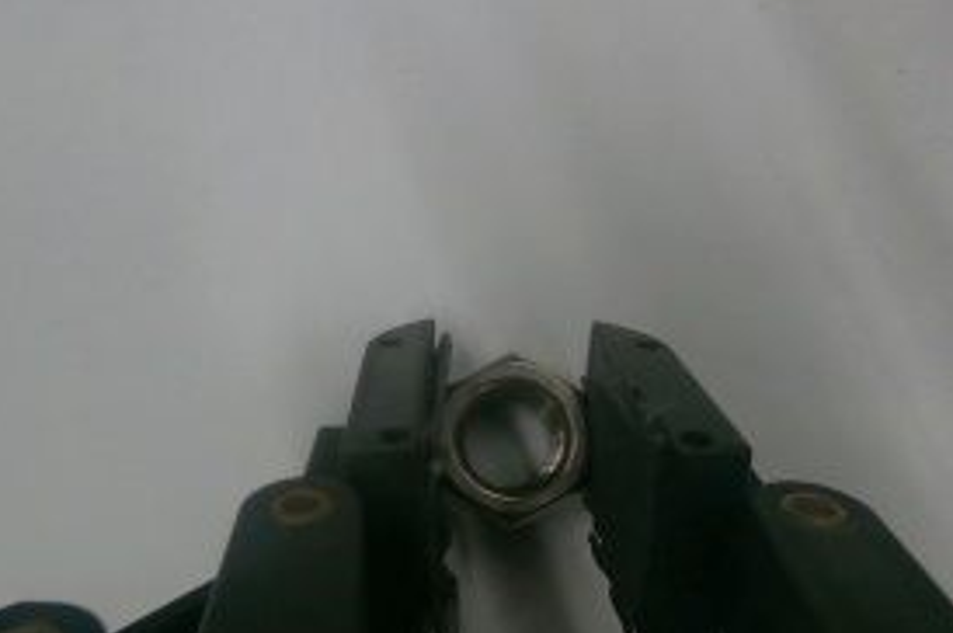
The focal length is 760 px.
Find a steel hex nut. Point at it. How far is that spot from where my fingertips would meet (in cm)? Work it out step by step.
Where the fingertips would meet: at (496, 391), depth ≈ 11.2 cm
Steel hex nut: at (513, 426), depth ≈ 9.4 cm
Forward = object depth - fingertip depth = 9.4 - 11.2 = -1.8 cm
Right of the fingertips ≈ 0.1 cm
Down from the fingertips ≈ 0.3 cm
Total distance = √(forward² + right² + down²) = √((-1.8)² + 0.1² + 0.3²) = 1.8 cm
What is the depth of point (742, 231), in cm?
11.9
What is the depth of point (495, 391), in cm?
9.1
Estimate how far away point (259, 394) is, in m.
0.12
